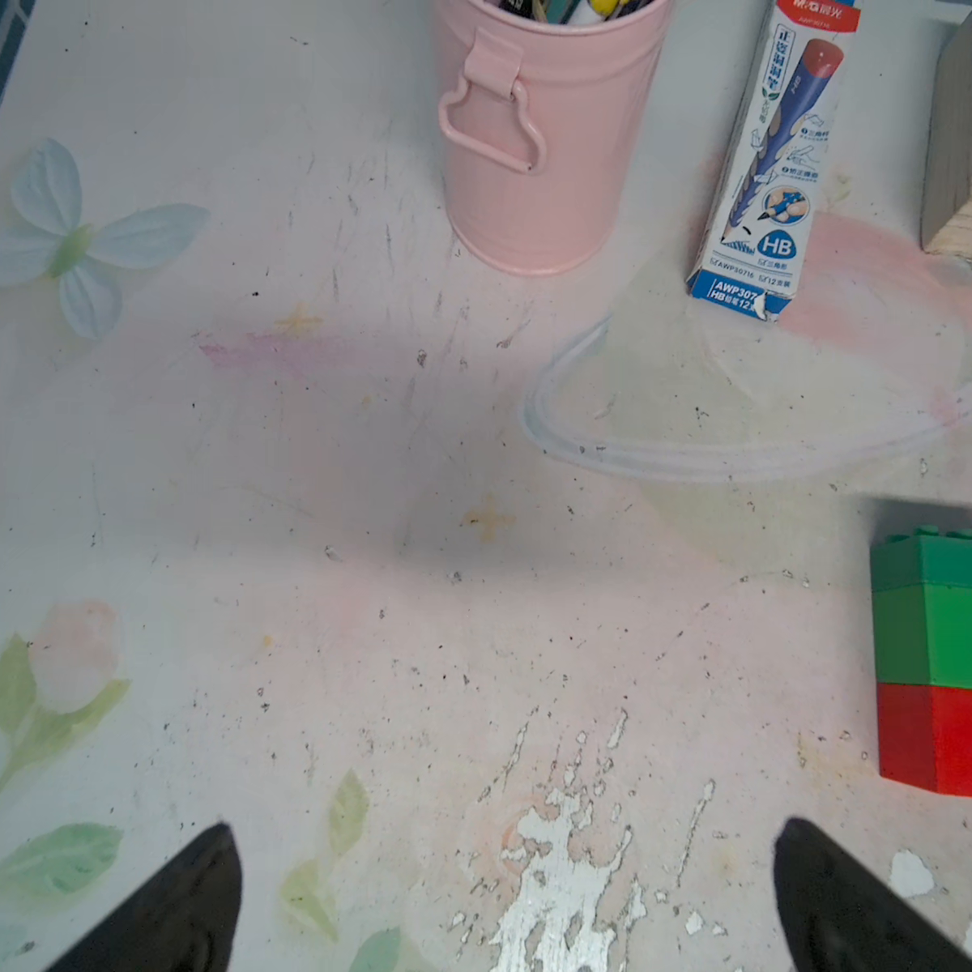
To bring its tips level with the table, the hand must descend 154 mm.
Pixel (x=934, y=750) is 29 mm above the table.
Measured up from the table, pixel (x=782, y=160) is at 16 mm.
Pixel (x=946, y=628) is 30 mm above the table.
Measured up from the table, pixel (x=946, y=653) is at 30 mm.
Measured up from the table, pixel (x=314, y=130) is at 0 mm.
